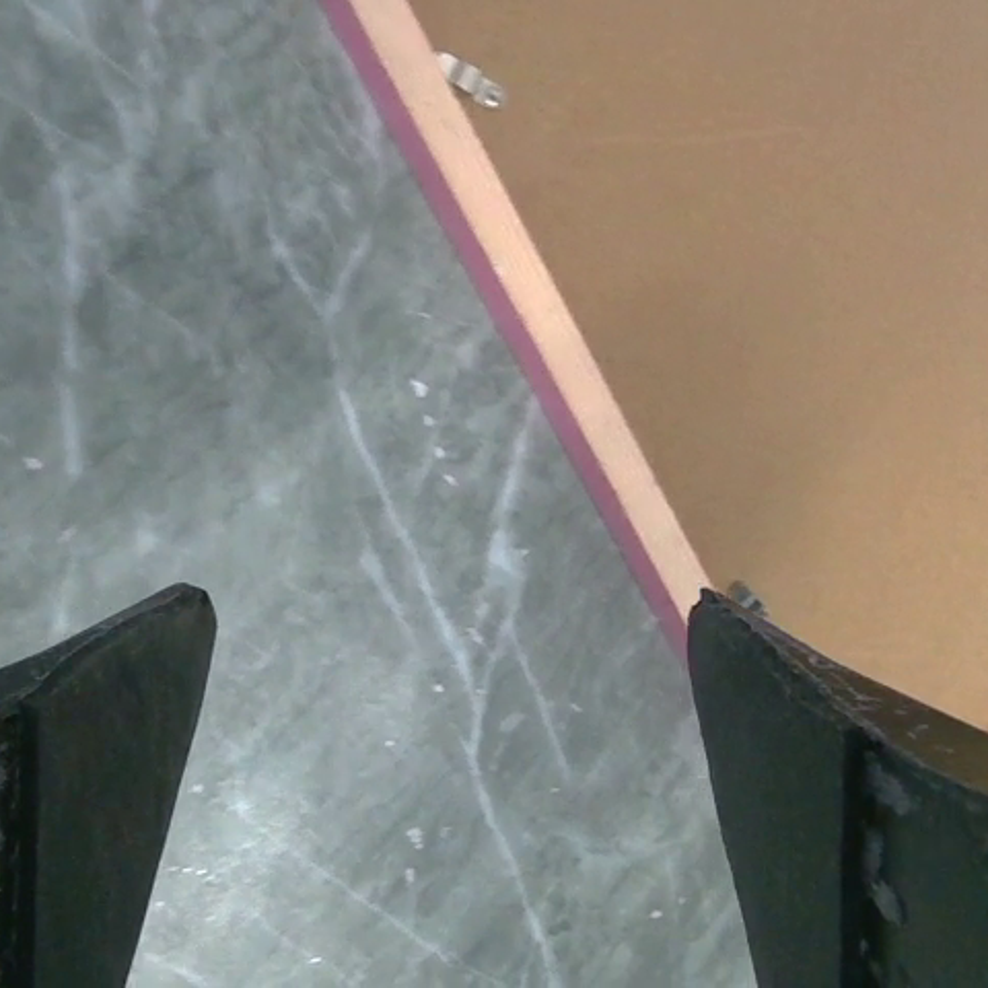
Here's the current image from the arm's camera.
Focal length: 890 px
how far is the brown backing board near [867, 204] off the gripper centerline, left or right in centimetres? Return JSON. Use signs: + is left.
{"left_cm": -14.7}
